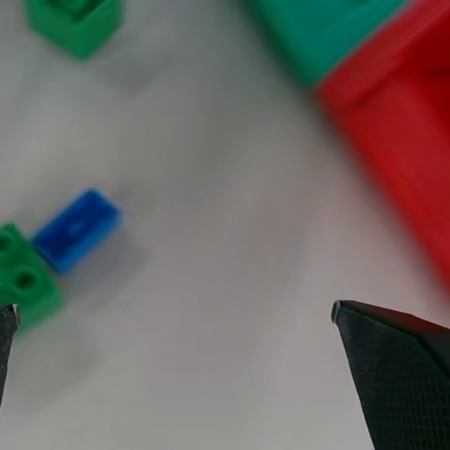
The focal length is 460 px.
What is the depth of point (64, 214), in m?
0.187
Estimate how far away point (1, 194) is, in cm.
20.5
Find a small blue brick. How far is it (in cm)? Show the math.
Position in the image: (82, 227)
Opposite edges: (45, 258), (109, 202)
Size in pixels = √((109 − 45)² + (258 − 202)²) = 85 px
Real size ≈ 3.5 cm
Distance = focal length × real size / size in pixels = 460 × 3.5 / 85 = 18.9 cm
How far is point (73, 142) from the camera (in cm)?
21.7
